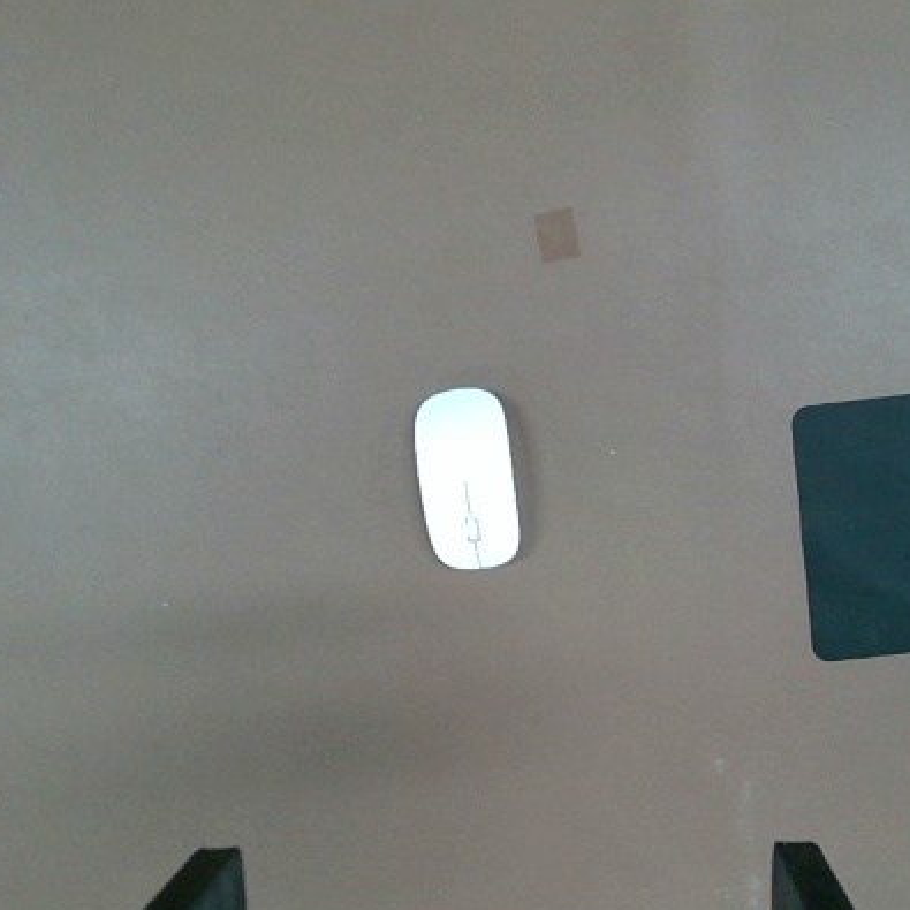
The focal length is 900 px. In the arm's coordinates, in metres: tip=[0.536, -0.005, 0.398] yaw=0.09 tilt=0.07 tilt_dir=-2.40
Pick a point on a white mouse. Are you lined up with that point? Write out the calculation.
White mouse: pixel (461, 443)
Spot straight below the gripper: (586, 540)
Offset right in the image: about -0.076 m
Offset up in the image: about 0.062 m
Image right, in the arm's axes = (cos(yaw), sin(yaw)) = (cos(0.09), sin(0.09)) = (0.996, 0.090)
Image up, in the arm's axes = (-sin(yaw), cos(yaw)) = (-0.090, 0.996)
Move = offset right * image right + offset up * image up = -0.076 * (0.996, 0.090) + 0.062 * (-0.090, 0.996) = (-0.081, 0.055) m
Goal = tip + move = (0.536, -0.005) + (-0.081, 0.055) = (0.455, 0.050) m
Length of the move = sqrt((-0.081)^2 + 0.055^2) = 0.098 m
Lined up (within 0.02 m)? 0.098 >= 0.02, so no
